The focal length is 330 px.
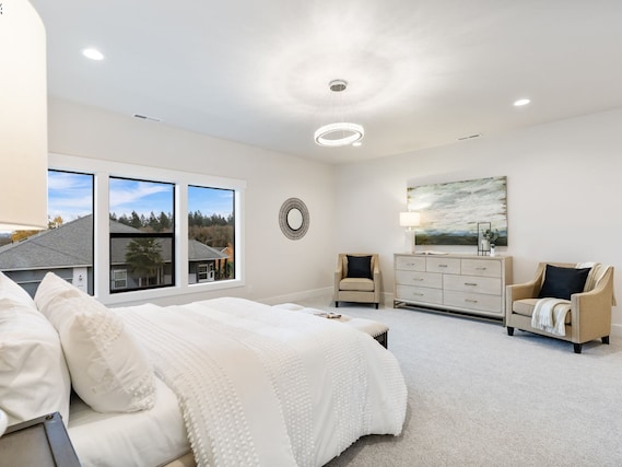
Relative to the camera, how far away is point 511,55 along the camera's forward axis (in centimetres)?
270

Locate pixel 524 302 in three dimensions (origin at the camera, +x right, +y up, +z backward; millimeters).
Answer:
(2406, -779, -3781)

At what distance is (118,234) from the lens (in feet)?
13.4

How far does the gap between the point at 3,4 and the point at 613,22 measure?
10.9 feet

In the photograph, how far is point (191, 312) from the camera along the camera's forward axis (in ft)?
7.83

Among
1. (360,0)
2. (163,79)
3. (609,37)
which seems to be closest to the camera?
(360,0)

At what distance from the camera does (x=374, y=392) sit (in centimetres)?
192

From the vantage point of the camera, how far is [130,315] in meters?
2.26

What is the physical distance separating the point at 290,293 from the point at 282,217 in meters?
1.36

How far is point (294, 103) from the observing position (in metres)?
3.59

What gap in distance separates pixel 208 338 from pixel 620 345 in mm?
4351

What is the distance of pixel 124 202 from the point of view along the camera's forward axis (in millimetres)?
4175

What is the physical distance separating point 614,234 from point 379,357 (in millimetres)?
3765

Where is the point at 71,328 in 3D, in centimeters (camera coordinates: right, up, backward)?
(-84, -33, -115)

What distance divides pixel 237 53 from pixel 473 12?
1700mm

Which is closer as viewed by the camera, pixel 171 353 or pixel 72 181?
pixel 171 353

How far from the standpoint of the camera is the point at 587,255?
4135 mm

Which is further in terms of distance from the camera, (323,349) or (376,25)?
(376,25)

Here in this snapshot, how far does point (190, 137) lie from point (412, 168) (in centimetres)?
360

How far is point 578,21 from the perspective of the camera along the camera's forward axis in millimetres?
2290

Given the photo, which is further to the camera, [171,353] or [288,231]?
[288,231]

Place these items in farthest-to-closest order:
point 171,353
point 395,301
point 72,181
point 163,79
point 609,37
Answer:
point 395,301 → point 72,181 → point 163,79 → point 609,37 → point 171,353

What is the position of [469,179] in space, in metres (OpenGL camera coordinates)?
(2.40, 0.81, -5.07)
